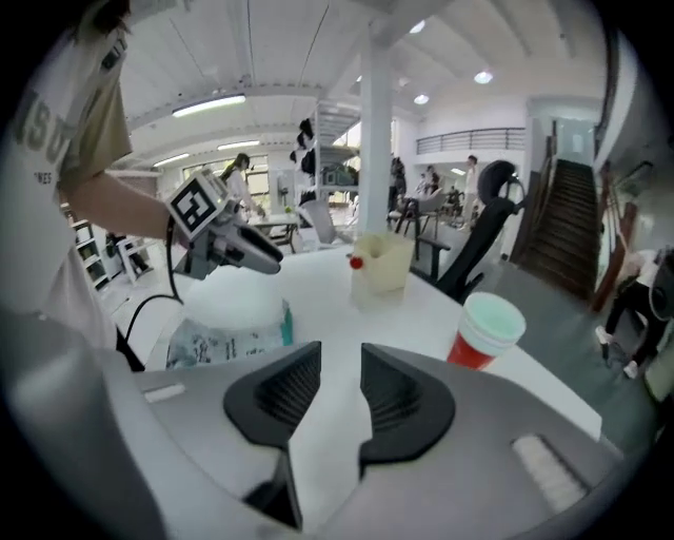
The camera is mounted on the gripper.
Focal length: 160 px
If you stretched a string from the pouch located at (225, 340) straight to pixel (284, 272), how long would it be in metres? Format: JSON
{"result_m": 0.254}
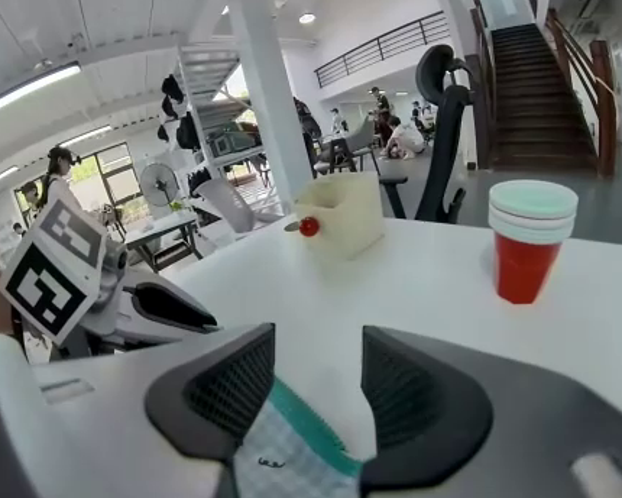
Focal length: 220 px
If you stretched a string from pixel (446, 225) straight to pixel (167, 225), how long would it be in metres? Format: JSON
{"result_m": 1.982}
